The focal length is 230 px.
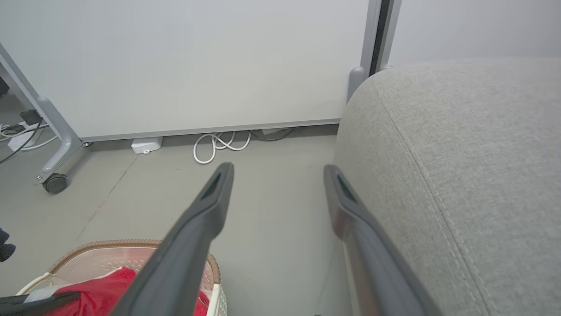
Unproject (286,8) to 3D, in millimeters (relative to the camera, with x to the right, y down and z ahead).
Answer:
(12, -344, 512)

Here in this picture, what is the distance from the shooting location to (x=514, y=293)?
114 mm

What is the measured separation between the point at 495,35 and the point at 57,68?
1.167 m

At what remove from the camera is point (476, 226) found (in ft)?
0.476

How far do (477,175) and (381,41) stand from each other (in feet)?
1.690

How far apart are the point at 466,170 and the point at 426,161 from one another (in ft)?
0.101

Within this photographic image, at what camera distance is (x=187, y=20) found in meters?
0.526

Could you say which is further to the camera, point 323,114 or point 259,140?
point 259,140

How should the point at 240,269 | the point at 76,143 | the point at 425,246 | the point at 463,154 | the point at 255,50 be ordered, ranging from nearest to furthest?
the point at 425,246 → the point at 463,154 → the point at 240,269 → the point at 255,50 → the point at 76,143

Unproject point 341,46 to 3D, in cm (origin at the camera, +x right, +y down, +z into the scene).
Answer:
(15.3, -28.3, 57.0)

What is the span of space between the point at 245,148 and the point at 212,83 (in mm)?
233

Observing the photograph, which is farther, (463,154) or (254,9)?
(254,9)

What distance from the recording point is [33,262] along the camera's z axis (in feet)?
1.665

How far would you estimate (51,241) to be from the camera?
1.806 ft

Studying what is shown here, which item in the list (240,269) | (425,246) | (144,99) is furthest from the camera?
(144,99)

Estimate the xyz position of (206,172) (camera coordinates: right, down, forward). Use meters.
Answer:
(-0.229, 0.045, 0.693)

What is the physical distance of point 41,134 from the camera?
0.956 m

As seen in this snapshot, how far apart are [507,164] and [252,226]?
1.570ft

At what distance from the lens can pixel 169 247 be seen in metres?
0.064

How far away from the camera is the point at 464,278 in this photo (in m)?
0.133

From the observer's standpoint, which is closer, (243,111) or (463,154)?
(463,154)

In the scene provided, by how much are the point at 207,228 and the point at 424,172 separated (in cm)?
18.9

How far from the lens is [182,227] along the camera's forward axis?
71 millimetres
